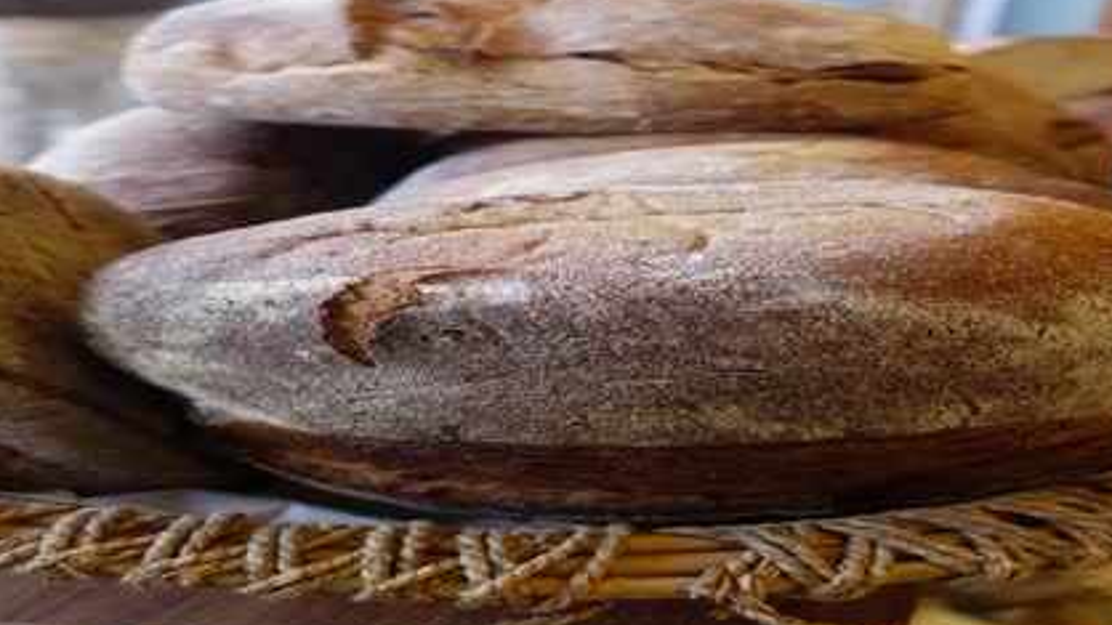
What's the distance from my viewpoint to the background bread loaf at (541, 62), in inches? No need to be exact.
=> Roughly 25 inches.
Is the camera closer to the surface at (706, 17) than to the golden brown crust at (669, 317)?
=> no
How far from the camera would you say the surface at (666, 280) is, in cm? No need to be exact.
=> 48 centimetres or so.
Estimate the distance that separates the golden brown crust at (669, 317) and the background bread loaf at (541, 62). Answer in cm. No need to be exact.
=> Around 17 centimetres, point to point.
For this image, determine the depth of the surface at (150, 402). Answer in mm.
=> About 540 millimetres from the camera.
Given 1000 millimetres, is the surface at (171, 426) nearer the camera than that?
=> yes
